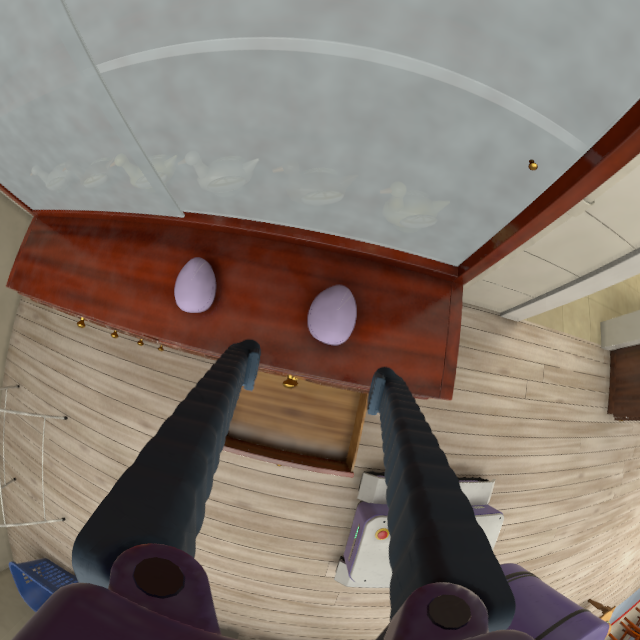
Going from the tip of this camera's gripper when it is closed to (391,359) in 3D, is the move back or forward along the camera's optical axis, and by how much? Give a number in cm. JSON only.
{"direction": "forward", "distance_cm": 13.2}

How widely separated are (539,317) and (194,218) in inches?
60.86

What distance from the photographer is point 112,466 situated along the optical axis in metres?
0.930

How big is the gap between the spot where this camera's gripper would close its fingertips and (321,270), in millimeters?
210

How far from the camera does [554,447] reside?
3.413ft

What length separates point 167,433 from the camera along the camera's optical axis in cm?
8.8

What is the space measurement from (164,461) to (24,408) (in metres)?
1.850

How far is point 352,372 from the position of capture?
42.2 cm

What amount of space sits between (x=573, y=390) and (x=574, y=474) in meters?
0.503

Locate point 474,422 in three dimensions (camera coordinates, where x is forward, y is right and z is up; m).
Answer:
(1.060, 0.662, -0.439)

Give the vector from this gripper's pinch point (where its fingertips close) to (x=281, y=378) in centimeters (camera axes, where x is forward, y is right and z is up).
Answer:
(69.6, -13.0, -14.6)

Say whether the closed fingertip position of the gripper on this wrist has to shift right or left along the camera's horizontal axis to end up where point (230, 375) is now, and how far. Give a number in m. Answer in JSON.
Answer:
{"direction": "left", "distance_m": 0.053}

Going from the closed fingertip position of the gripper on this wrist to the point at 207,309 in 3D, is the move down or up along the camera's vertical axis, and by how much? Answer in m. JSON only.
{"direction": "up", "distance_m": 0.076}

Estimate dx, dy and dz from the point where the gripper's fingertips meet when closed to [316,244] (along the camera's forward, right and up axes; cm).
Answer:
(14.8, 0.0, 17.9)

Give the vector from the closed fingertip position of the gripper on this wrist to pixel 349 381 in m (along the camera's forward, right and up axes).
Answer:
(0.122, 0.049, -0.032)

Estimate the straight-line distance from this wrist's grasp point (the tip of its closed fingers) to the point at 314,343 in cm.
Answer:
13.4

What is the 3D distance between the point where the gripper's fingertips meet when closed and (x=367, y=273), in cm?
22.5

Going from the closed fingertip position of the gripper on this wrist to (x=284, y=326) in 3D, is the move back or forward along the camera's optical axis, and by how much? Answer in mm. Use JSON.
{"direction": "forward", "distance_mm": 135}

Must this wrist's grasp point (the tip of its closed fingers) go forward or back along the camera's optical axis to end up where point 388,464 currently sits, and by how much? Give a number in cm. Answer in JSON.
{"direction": "back", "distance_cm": 15.8}

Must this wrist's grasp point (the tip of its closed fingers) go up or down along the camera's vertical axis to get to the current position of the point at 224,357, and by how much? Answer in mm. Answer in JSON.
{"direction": "up", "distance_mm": 29}
